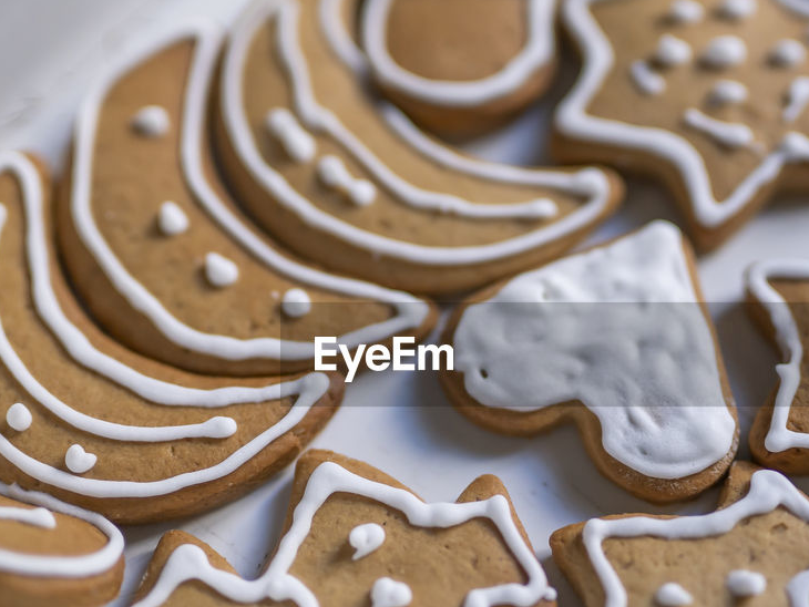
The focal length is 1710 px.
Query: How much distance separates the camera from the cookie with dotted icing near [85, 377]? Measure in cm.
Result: Around 27.2 centimeters
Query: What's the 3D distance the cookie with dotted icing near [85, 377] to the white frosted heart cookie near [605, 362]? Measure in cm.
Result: Around 8.3 centimeters
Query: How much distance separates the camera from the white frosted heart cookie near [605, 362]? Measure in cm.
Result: Around 27.4 centimeters
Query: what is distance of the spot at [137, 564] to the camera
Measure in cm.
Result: Around 26.8 centimeters
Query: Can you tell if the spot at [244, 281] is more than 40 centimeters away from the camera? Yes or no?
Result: No
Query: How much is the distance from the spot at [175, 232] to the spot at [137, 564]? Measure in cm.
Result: Around 5.5 centimeters
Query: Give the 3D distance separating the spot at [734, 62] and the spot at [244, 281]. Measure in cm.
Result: Around 9.3 centimeters
